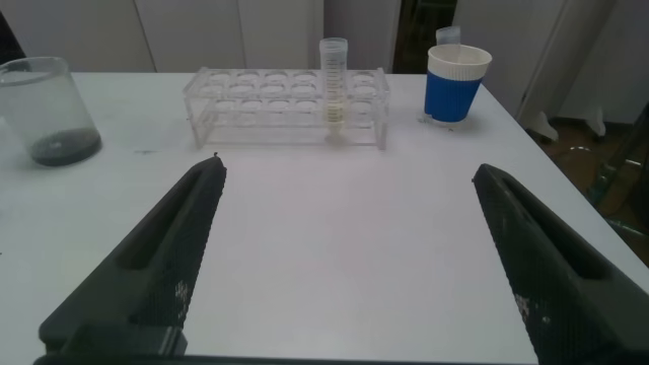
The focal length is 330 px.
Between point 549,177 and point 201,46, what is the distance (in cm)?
134.1

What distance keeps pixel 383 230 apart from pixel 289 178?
0.397 feet

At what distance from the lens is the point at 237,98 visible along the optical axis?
15.47 inches

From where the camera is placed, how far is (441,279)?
0.270 metres

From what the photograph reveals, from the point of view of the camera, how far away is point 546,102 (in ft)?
5.473

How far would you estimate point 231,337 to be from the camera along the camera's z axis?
235mm

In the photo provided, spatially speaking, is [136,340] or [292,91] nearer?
[136,340]

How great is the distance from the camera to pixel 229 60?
1.363 meters

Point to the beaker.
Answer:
(46,112)

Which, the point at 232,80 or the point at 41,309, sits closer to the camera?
the point at 41,309

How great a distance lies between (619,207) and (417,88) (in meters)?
1.262

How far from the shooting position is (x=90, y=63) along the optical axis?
1277 mm

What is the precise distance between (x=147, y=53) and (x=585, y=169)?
2024 mm

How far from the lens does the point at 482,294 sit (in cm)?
25.8

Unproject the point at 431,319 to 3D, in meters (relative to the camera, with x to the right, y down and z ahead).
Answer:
(0.081, 0.099, 0.244)

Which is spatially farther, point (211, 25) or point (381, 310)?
point (211, 25)

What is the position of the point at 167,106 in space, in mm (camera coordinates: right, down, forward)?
(-238, -123, 506)

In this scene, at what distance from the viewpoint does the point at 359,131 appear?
0.431 m
